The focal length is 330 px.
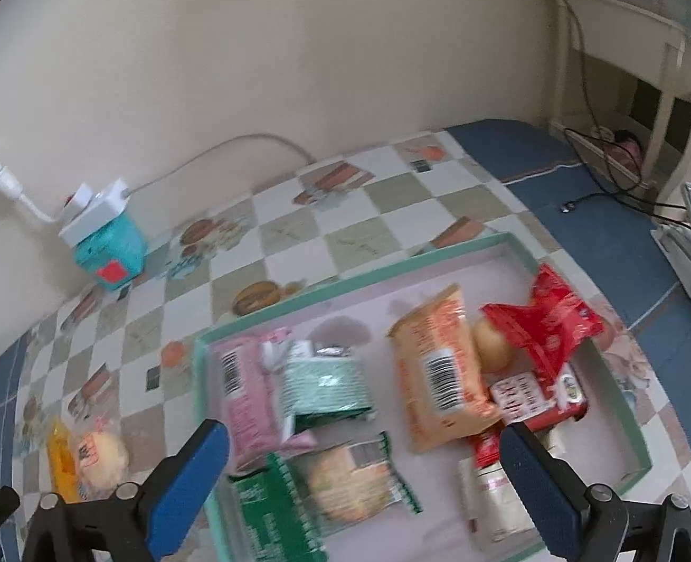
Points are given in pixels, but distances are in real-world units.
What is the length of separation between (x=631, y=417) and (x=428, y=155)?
378 millimetres

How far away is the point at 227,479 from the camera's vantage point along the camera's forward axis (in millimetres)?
198

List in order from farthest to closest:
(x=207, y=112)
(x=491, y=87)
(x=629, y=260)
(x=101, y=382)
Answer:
(x=491, y=87), (x=207, y=112), (x=101, y=382), (x=629, y=260)

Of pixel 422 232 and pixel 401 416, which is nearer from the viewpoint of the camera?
pixel 401 416

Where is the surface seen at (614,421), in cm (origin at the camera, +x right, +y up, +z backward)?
(19.6, -9.4, -15.8)

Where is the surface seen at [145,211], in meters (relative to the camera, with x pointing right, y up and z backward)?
(-0.290, 0.111, -0.404)

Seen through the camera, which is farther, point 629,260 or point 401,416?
point 629,260

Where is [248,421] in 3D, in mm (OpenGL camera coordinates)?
(-66, -91, -195)

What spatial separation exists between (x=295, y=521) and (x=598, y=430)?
0.729ft

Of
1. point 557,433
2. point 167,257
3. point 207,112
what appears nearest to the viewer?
point 557,433

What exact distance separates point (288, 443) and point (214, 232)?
0.303m

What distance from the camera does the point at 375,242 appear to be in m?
0.326

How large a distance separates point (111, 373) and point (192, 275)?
0.154 m

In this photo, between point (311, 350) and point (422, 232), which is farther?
point (422, 232)

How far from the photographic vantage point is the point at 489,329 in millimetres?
199

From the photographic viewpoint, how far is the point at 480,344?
0.201m

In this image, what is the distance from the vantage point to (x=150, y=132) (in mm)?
334

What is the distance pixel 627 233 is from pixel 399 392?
335mm

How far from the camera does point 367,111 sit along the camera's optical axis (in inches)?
16.67

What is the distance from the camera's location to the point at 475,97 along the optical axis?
17.41 inches

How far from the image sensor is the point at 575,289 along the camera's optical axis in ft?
0.809

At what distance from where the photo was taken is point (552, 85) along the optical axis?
436mm

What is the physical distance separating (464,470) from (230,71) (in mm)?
464
